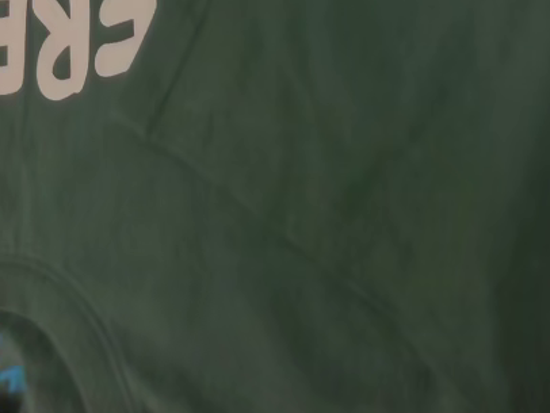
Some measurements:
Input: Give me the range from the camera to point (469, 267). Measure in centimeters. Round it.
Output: 22 centimeters or so.
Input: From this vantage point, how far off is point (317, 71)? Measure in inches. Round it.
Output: Close to 10 inches.
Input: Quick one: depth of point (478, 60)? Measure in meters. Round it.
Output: Looks like 0.22 meters.
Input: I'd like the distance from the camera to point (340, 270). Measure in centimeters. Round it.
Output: Depth: 25 centimeters.
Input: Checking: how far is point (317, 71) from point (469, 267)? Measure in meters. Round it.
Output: It comes to 0.08 meters.
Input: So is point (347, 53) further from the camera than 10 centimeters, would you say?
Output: Yes
